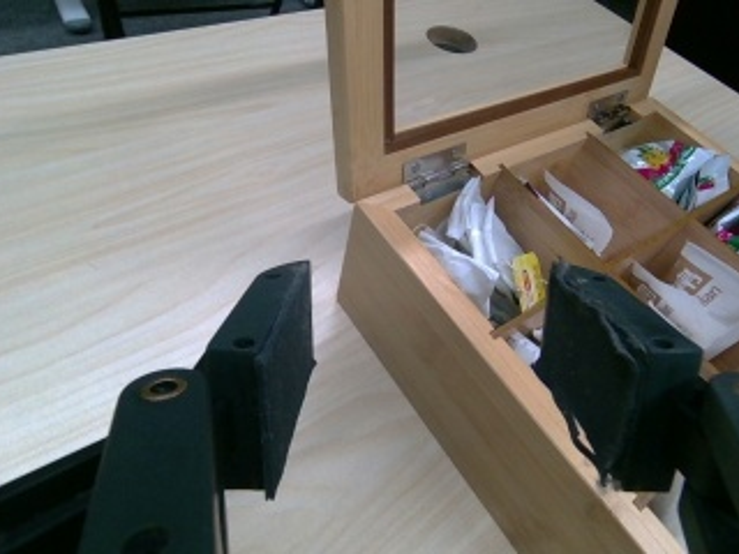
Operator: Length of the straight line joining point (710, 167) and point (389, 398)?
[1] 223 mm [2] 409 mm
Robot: [1] 223 mm
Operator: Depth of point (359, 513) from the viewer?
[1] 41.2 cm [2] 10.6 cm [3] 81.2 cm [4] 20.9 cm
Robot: [4] 20.9 cm
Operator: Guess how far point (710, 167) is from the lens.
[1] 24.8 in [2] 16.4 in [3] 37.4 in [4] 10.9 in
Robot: [4] 10.9 in
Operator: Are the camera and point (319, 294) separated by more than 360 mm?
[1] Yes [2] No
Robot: [2] No
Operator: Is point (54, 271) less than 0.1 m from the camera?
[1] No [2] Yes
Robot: [1] No
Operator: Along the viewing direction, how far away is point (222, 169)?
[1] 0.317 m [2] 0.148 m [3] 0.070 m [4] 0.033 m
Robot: [1] 0.317 m
